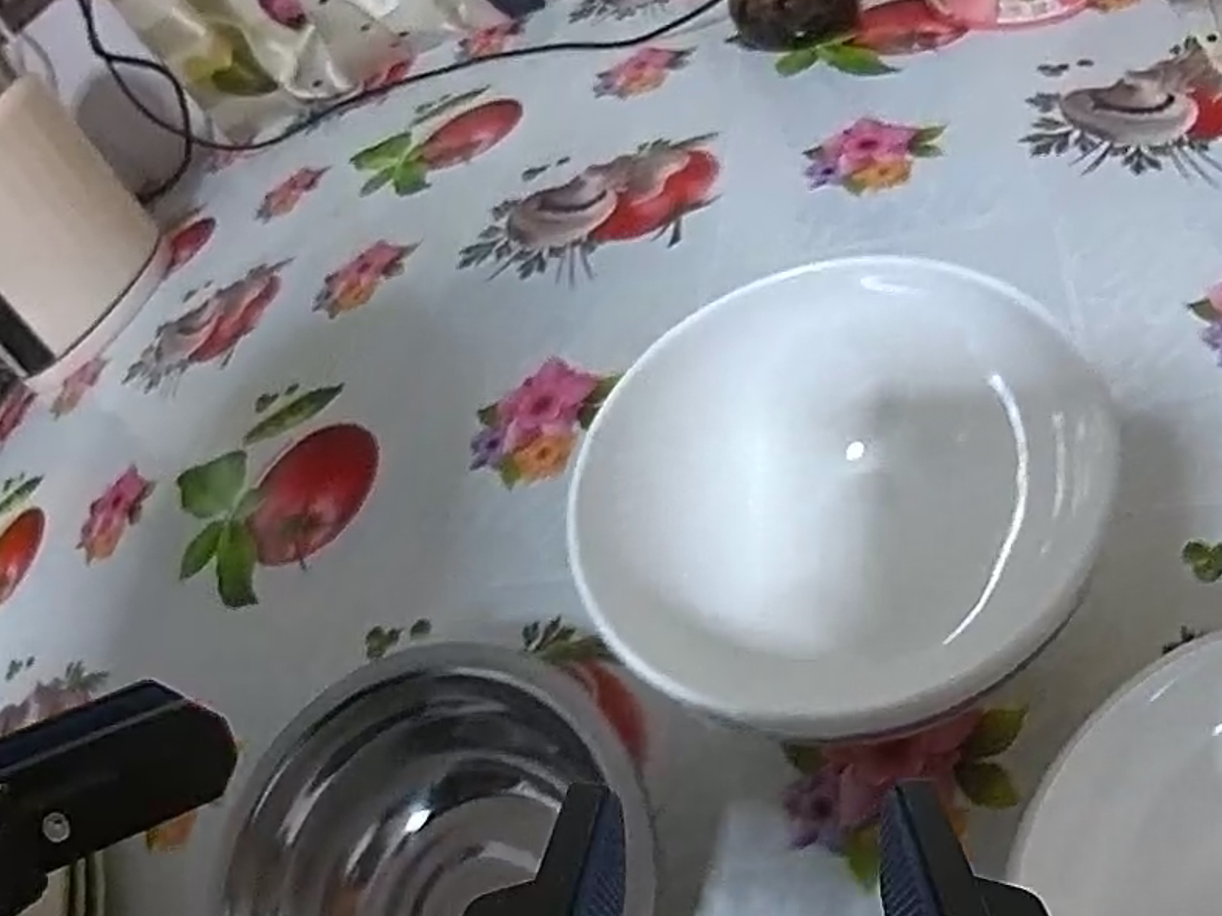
Question: With the gripper at the image centre, which of its sides is less likely to bump the kettle seen at x=31, y=252, left or right?
Answer: right

Question: If the hand sits mid-frame, which side of it, right or left, has less room to spare because of the kettle seen at x=31, y=252?
Answer: left

Question: To tow the steel bowl seen at x=412, y=792 toward the nearer side edge of the picture, do you pull it right?
Answer: no

